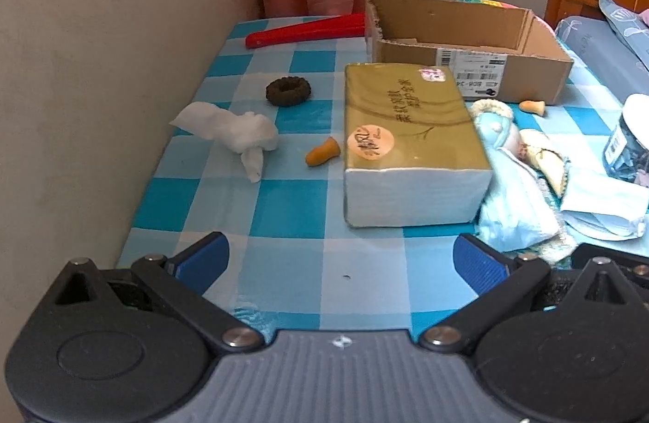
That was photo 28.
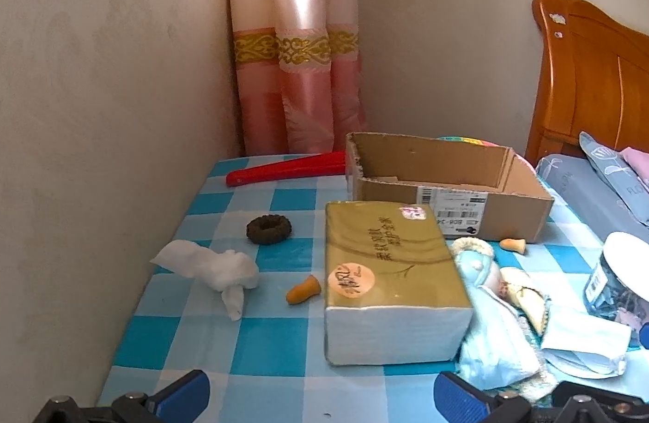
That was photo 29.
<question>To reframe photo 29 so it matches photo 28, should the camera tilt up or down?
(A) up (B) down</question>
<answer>B</answer>
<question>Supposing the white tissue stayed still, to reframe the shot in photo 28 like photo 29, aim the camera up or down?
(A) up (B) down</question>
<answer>A</answer>
